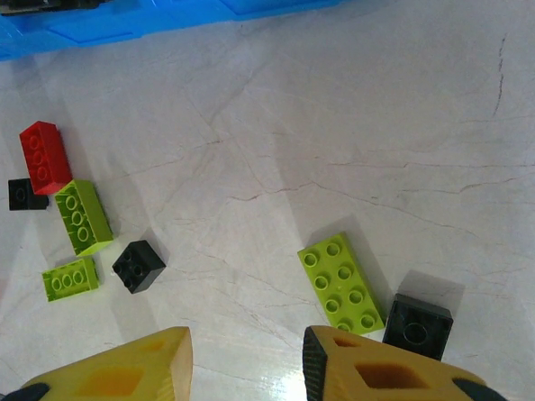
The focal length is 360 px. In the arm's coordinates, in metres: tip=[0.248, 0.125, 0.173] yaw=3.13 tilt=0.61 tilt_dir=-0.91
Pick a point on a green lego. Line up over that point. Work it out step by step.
Green lego: pixel (341, 283)
Going straight down, the gripper lands at: (338, 268)
Error right in the picture ≈ 0.001 m
Error up in the picture ≈ -0.009 m
Picture right, in the arm's axes = (cos(yaw), sin(yaw)) = (cos(3.13), sin(3.13)) = (-1.000, 0.012)
Picture up, in the arm's axes = (-sin(yaw), cos(yaw)) = (-0.012, -1.000)
Move = error right × picture right + error up × picture up = 0.001 × (-1.000, 0.012) + (-0.009) × (-0.012, -1.000) = (-0.001, 0.009) m
Target = tip + move = (0.248, 0.125) + (-0.001, 0.009) = (0.247, 0.134) m
Distance to move = √((-0.001)² + 0.009²) = 0.009 m
Lined up to begin with (within 0.02 m)? 0.009 < 0.02, so yes
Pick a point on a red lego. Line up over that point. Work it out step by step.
Red lego: pixel (44, 157)
Going straight down, the gripper lands at: (338, 268)
Error right in the picture ≈ -0.276 m
Error up in the picture ≈ 0.093 m
Picture right, in the arm's axes = (cos(yaw), sin(yaw)) = (cos(3.13), sin(3.13)) = (-1.000, 0.012)
Picture up, in the arm's axes = (-sin(yaw), cos(yaw)) = (-0.012, -1.000)
Move = error right × picture right + error up × picture up = -0.276 × (-1.000, 0.012) + 0.093 × (-0.012, -1.000) = (0.275, -0.096) m
Target = tip + move = (0.248, 0.125) + (0.275, -0.096) = (0.523, 0.029) m
Distance to move = √(0.275² + (-0.096)²) = 0.291 m
Lined up to begin with (within 0.02 m)? 0.291 ≥ 0.02, so no
